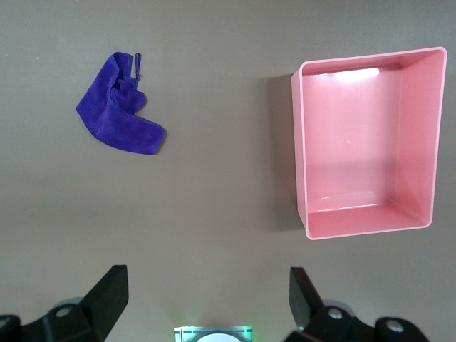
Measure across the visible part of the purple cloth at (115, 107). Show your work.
True span: about 16.9 cm
Endpoints: (102, 66), (130, 151)
Apparent span = sqrt((130 - 102)^2 + (151 - 66)^2) = 89 px
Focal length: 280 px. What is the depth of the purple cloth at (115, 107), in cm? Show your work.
Distance from the camera = focal length * true span / apparent span = 280 * 16.9 / 89 = 53.2 cm
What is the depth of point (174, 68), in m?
0.54
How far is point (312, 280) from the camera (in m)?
0.66
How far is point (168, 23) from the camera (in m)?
0.52
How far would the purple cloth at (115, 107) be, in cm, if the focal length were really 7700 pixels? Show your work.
Distance from the camera = focal length * true span / apparent span = 7700 * 16.9 / 89 = 1462.1 cm
